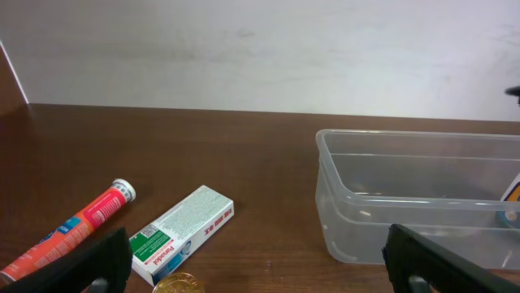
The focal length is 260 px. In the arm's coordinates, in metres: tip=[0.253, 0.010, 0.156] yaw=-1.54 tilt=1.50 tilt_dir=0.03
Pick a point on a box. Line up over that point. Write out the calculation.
Box: at (166, 241)
Going straight down, the gripper lands: below the picture
Gap right in the picture ≈ -0.089 m
Gap up in the picture ≈ 0.117 m
Picture right, in the arm's axes = (cos(yaw), sin(yaw)) = (cos(-1.54), sin(-1.54)) = (0.031, -1.000)
Picture up, in the arm's axes = (-sin(yaw), cos(yaw)) = (1.000, 0.031)
Move = gap right × picture right + gap up × picture up = -0.089 × (0.031, -1.000) + 0.117 × (1.000, 0.031) = (0.114, 0.093) m
Target = tip + move = (0.253, 0.010) + (0.114, 0.093) = (0.367, 0.103) m
Distance to move = √(0.114² + 0.093²) = 0.147 m
Lined up to begin with (within 0.02 m)? 0.147 ≥ 0.02, so no
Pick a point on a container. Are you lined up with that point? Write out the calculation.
Container: at (423, 180)
Going straight down, the gripper lands: below the picture
Gap right in the picture ≈ 0.231 m
Gap up in the picture ≈ 0.227 m
Picture right, in the arm's axes = (cos(yaw), sin(yaw)) = (cos(-1.54), sin(-1.54)) = (0.031, -1.000)
Picture up, in the arm's axes = (-sin(yaw), cos(yaw)) = (1.000, 0.031)
Move = gap right × picture right + gap up × picture up = 0.231 × (0.031, -1.000) + 0.227 × (1.000, 0.031) = (0.234, -0.224) m
Target = tip + move = (0.253, 0.010) + (0.234, -0.224) = (0.487, -0.214) m
Distance to move = √(0.234² + (-0.224)²) = 0.324 m
Lined up (within 0.02 m)? 0.324 ≥ 0.02, so no
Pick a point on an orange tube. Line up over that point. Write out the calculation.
Orange tube: at (71, 233)
Going straight down, the gripper lands: below the picture
Gap right in the picture ≈ -0.194 m
Gap up in the picture ≈ 0.126 m
Picture right, in the arm's axes = (cos(yaw), sin(yaw)) = (cos(-1.54), sin(-1.54)) = (0.031, -1.000)
Picture up, in the arm's axes = (-sin(yaw), cos(yaw)) = (1.000, 0.031)
Move = gap right × picture right + gap up × picture up = -0.194 × (0.031, -1.000) + 0.126 × (1.000, 0.031) = (0.120, 0.198) m
Target = tip + move = (0.253, 0.010) + (0.120, 0.198) = (0.373, 0.208) m
Distance to move = √(0.120² + 0.198²) = 0.232 m
Lined up to begin with (within 0.02 m)? 0.232 ≥ 0.02, so no
